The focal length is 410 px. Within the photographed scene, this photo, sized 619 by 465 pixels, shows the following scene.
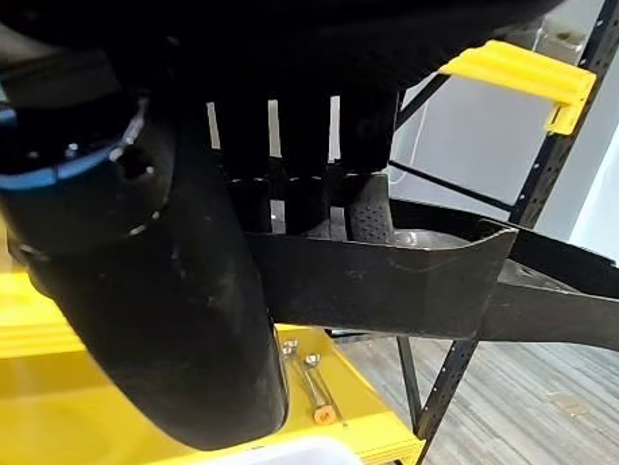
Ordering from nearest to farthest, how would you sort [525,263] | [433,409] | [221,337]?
[221,337] → [525,263] → [433,409]

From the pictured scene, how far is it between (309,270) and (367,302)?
0.049 ft

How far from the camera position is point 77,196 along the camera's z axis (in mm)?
50

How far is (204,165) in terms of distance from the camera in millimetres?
64

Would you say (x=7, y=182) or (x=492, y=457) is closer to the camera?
(x=7, y=182)

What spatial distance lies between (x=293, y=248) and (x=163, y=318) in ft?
0.100

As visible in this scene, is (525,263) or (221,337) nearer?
(221,337)

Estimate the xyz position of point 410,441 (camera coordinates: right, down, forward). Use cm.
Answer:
(19.7, 41.2, 81.9)

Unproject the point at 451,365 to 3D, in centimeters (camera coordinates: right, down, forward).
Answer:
(26.2, 25.0, 78.9)

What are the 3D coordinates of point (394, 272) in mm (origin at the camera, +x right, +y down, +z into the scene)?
(17, 8, 87)

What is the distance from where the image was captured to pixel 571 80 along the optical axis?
684mm

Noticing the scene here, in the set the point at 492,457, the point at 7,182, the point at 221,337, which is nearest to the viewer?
the point at 7,182

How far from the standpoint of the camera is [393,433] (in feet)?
2.679

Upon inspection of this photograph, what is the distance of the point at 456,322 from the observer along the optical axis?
9.7 centimetres

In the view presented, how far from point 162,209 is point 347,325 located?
0.052 metres

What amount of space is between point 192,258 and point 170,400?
0.033m

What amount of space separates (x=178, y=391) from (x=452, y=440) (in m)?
1.413

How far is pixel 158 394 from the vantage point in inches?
2.89

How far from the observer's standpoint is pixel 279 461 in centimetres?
45.9

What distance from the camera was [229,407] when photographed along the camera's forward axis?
8.1 centimetres

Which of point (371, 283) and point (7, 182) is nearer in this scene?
point (7, 182)

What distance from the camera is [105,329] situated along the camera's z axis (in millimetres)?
62

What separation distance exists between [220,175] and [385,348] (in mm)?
1678
